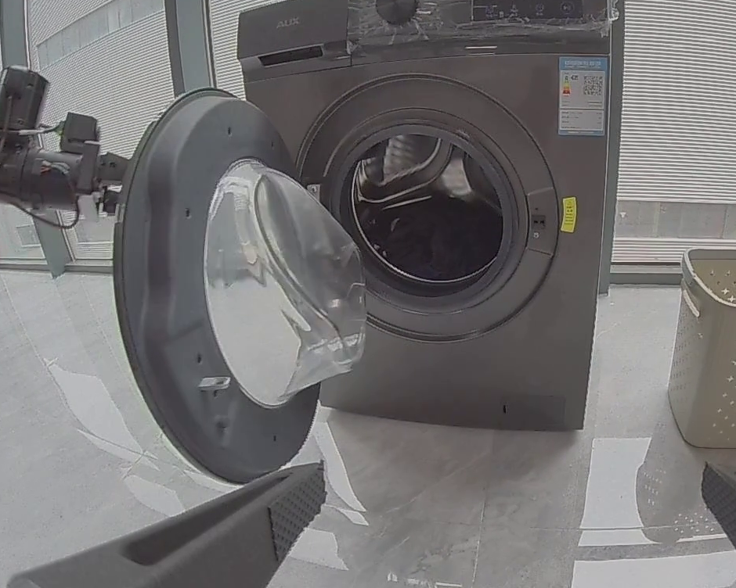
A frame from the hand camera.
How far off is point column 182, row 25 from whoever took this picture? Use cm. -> 132.0
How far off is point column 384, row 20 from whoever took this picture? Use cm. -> 51.0
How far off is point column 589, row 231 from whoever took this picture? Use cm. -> 53.5
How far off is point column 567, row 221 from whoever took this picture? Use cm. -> 54.3
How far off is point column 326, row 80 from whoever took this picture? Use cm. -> 59.2
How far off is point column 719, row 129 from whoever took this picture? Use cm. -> 88.3
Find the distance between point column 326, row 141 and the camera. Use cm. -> 64.9
